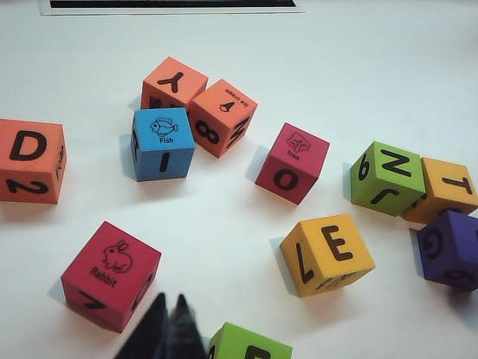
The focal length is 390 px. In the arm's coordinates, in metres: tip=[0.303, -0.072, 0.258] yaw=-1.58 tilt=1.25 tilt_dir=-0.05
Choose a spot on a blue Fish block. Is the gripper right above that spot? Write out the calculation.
Blue Fish block: pixel (163, 146)
Going straight down, the gripper lands: below the picture
Error right in the picture ~ -0.010 m
Error up in the picture ~ 0.204 m
Picture right, in the arm's axes = (cos(yaw), sin(yaw)) = (cos(-1.58), sin(-1.58)) = (-0.009, -1.000)
Picture up, in the arm's axes = (-sin(yaw), cos(yaw)) = (1.000, -0.009)
Move = error right * picture right + error up * picture up = -0.010 * (-0.009, -1.000) + 0.204 * (1.000, -0.009) = (0.204, 0.008) m
Target = tip + move = (0.303, -0.072) + (0.204, 0.008) = (0.507, -0.064) m
Length of the move = sqrt(0.204**2 + 0.008**2) = 0.204 m
Lined up (within 0.02 m)? 0.204 >= 0.02, so no
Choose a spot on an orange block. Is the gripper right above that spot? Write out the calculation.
Orange block: pixel (24, 166)
Going straight down, the gripper lands: below the picture
Error right in the picture ~ -0.116 m
Error up in the picture ~ 0.163 m
Picture right, in the arm's axes = (cos(yaw), sin(yaw)) = (cos(-1.58), sin(-1.58)) = (-0.009, -1.000)
Picture up, in the arm's axes = (-sin(yaw), cos(yaw)) = (1.000, -0.009)
Move = error right * picture right + error up * picture up = -0.116 * (-0.009, -1.000) + 0.163 * (1.000, -0.009) = (0.164, 0.115) m
Target = tip + move = (0.303, -0.072) + (0.164, 0.115) = (0.467, 0.043) m
Length of the move = sqrt(0.164**2 + 0.115**2) = 0.200 m
Lined up (within 0.02 m)? 0.200 >= 0.02, so no
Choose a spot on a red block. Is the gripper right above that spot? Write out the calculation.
Red block: pixel (107, 280)
Going straight down, the gripper lands: below the picture
Error right in the picture ~ -0.036 m
Error up in the picture ~ 0.081 m
Picture right, in the arm's axes = (cos(yaw), sin(yaw)) = (cos(-1.58), sin(-1.58)) = (-0.009, -1.000)
Picture up, in the arm's axes = (-sin(yaw), cos(yaw)) = (1.000, -0.009)
Move = error right * picture right + error up * picture up = -0.036 * (-0.009, -1.000) + 0.081 * (1.000, -0.009) = (0.081, 0.035) m
Target = tip + move = (0.303, -0.072) + (0.081, 0.035) = (0.384, -0.037) m
Length of the move = sqrt(0.081**2 + 0.035**2) = 0.088 m
Lined up (within 0.02 m)? 0.088 >= 0.02, so no
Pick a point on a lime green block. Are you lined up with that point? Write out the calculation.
Lime green block: pixel (386, 176)
Going straight down, the gripper lands: below the picture
Error right in the picture ~ 0.209 m
Error up in the picture ~ 0.209 m
Picture right, in the arm's axes = (cos(yaw), sin(yaw)) = (cos(-1.58), sin(-1.58)) = (-0.009, -1.000)
Picture up, in the arm's axes = (-sin(yaw), cos(yaw)) = (1.000, -0.009)
Move = error right * picture right + error up * picture up = 0.209 * (-0.009, -1.000) + 0.209 * (1.000, -0.009) = (0.207, -0.211) m
Target = tip + move = (0.303, -0.072) + (0.207, -0.211) = (0.510, -0.283) m
Length of the move = sqrt(0.207**2 + (-0.211)**2) = 0.296 m
Lined up (within 0.02 m)? 0.296 >= 0.02, so no
